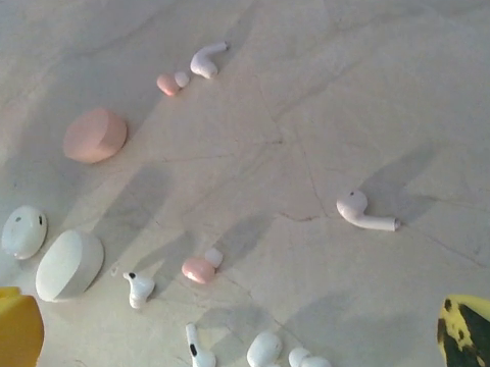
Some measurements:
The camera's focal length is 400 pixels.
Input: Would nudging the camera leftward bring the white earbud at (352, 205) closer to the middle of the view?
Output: No.
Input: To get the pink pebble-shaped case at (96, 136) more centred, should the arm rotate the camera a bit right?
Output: No.
